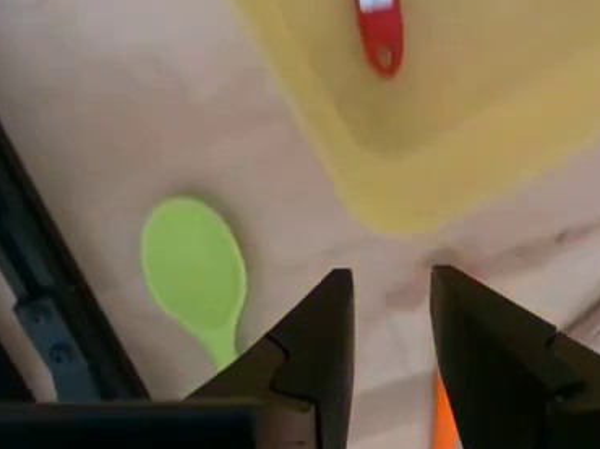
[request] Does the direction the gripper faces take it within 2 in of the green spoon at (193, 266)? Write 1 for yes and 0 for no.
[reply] 0
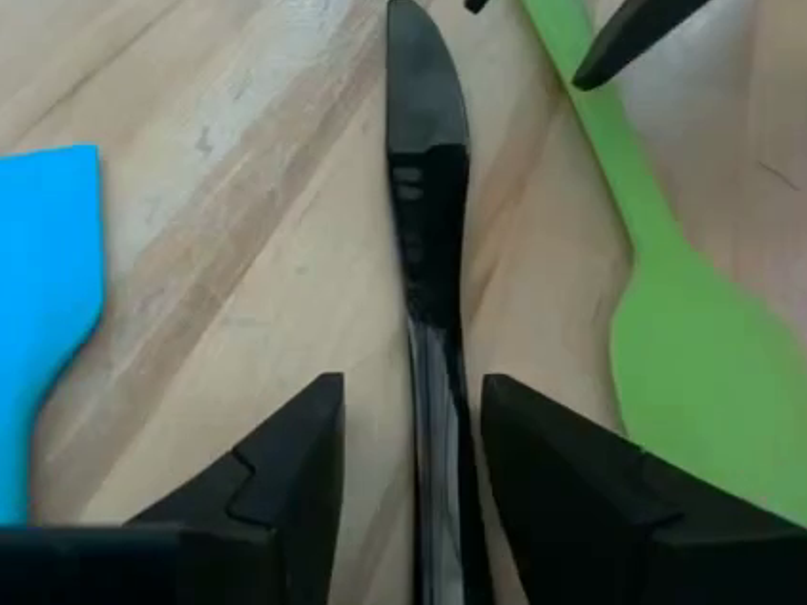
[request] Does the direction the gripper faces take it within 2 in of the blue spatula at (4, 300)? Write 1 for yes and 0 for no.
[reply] 0
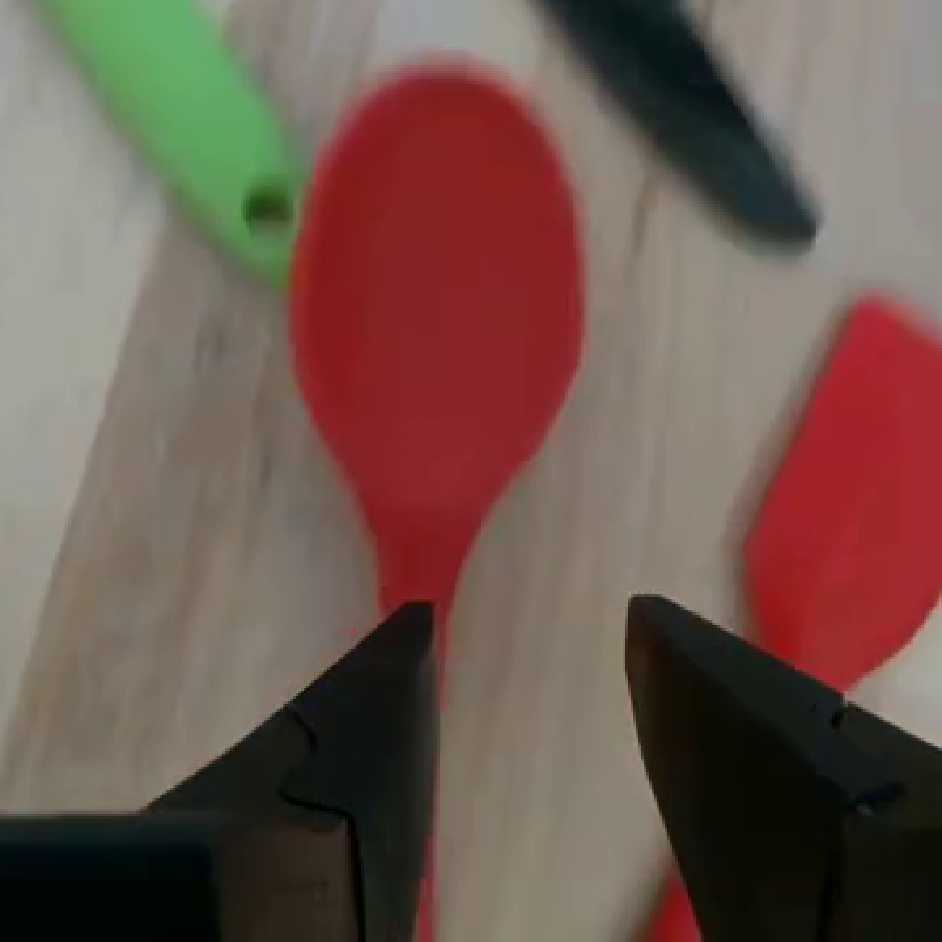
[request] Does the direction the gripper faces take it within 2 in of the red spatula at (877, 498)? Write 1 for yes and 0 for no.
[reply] 0
